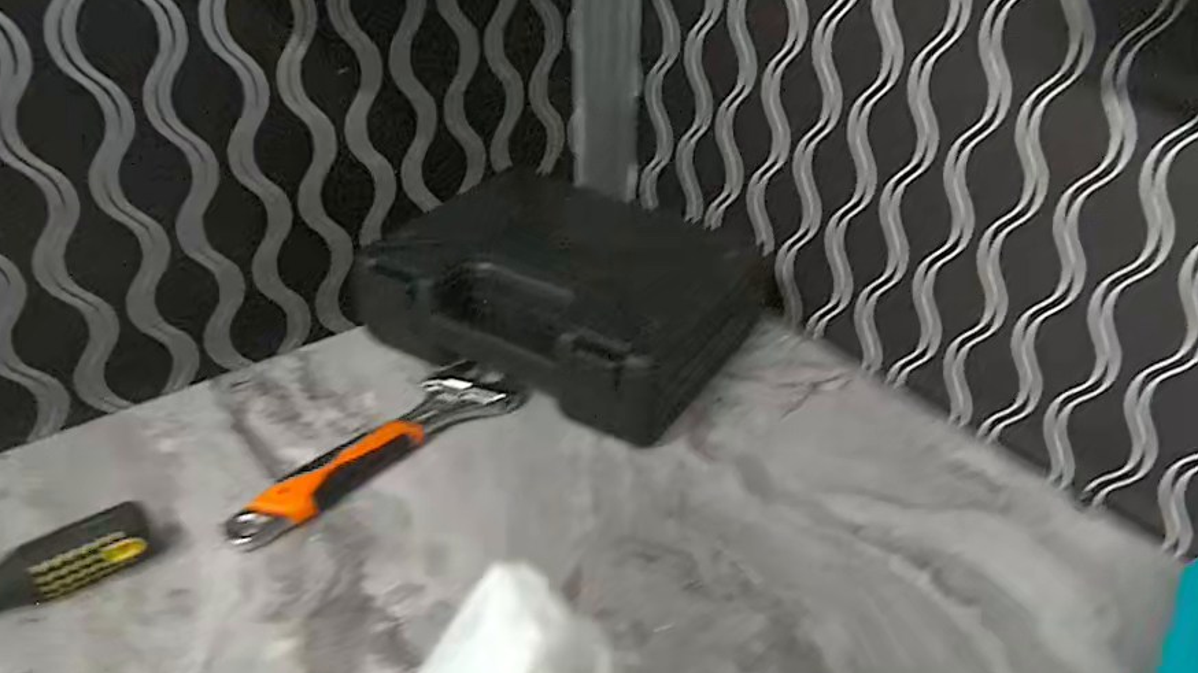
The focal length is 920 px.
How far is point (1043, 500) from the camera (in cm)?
59.0
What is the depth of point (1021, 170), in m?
0.577
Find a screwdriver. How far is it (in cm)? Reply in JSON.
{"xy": [50, 568], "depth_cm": 45.5}
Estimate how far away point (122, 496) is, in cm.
51.7
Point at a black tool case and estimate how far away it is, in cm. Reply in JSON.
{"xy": [607, 299], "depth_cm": 60.4}
